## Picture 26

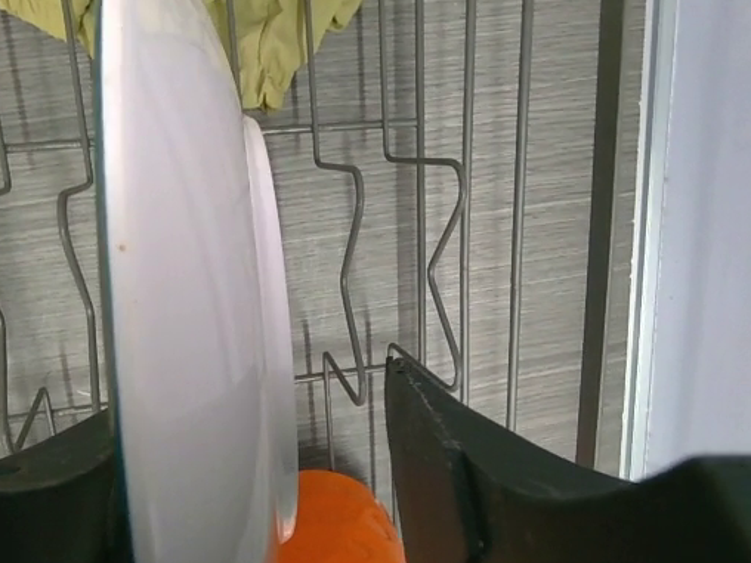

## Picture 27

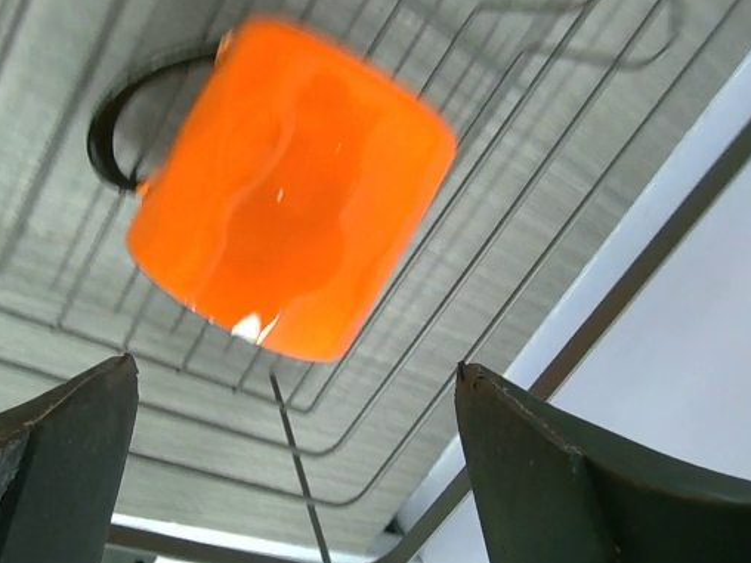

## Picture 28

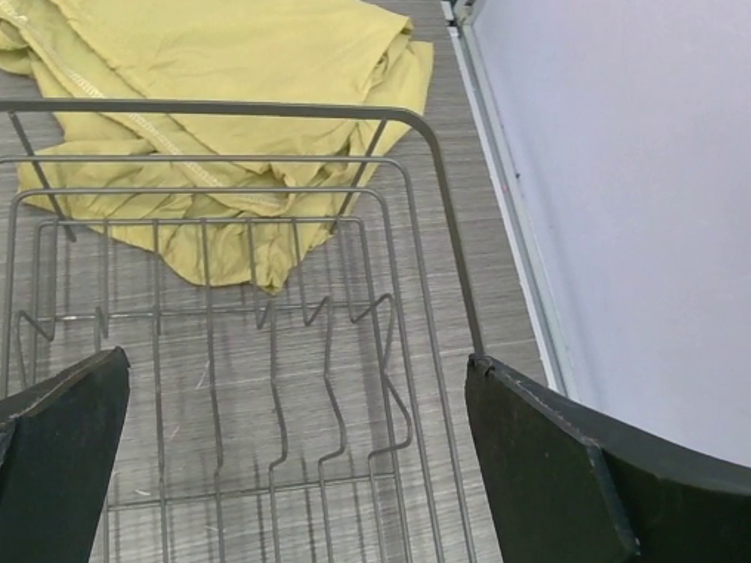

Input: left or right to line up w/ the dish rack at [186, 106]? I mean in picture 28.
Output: Left
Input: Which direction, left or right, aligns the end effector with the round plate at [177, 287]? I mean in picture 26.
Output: Left
